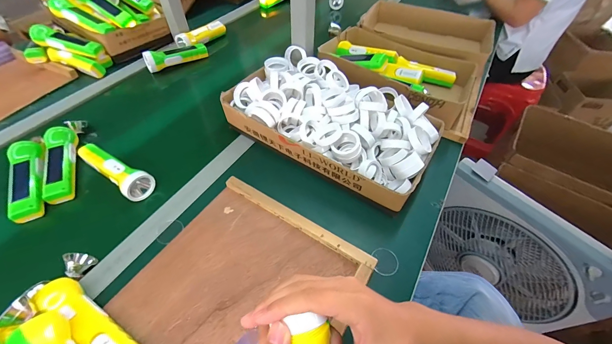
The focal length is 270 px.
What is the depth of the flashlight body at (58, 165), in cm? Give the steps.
Endpoints: (60, 126), (59, 204)
True span ≈ 15.2 cm
Span in pixels = sqrt((60 - 59)^2 + (204 - 126)^2) = 78 px
Distance = focal length * true span / span in pixels = 270 * 15.2 / 78 = 52.6 cm
